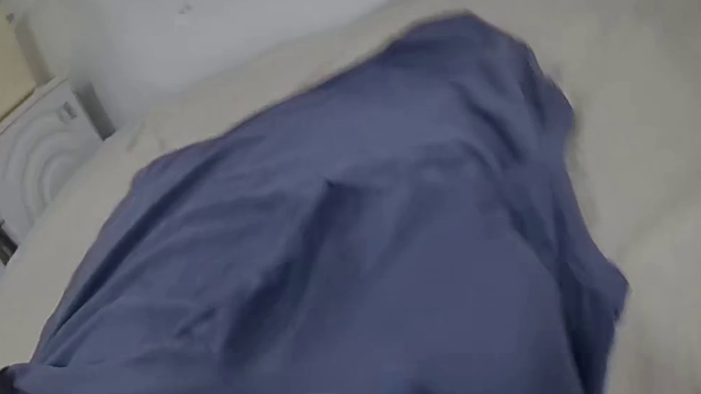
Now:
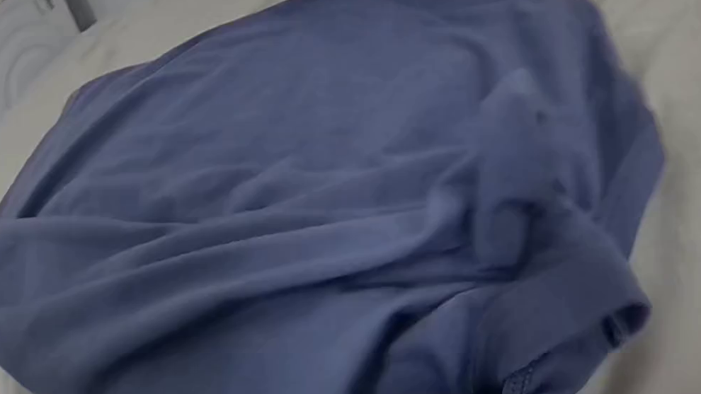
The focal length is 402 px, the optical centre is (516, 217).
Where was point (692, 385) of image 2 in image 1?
[593, 196]
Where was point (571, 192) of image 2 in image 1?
[518, 131]
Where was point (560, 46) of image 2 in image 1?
[509, 71]
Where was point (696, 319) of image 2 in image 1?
[593, 172]
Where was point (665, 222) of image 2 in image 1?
[574, 140]
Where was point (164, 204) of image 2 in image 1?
[279, 195]
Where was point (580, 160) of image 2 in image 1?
[523, 119]
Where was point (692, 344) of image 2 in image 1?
[591, 182]
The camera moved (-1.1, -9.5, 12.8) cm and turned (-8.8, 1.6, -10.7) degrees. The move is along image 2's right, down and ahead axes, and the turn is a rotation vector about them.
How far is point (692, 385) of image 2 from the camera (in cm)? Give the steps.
Same point in image 1: (593, 196)
Lens distortion: too large to triangulate
Depth by eye ≈ 11.3 cm
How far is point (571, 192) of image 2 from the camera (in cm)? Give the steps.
Same point in image 1: (518, 131)
Lens distortion: small
Without the rotation = (518, 131) rotated by (8.8, -1.6, 10.7) degrees = (529, 65)
Shift in y = 65 - 192 = -127 px
Pixels from centre = 65 - 217 = -152 px
Depth = (focal length × move down - pixels from centre × move ahead) / shift = (402 × (-9.5) - (-152) × 12.8) / (-127) = (-3819 - (-1945.6)) / (-127) = -1873.4 / (-127) = 14.8 cm
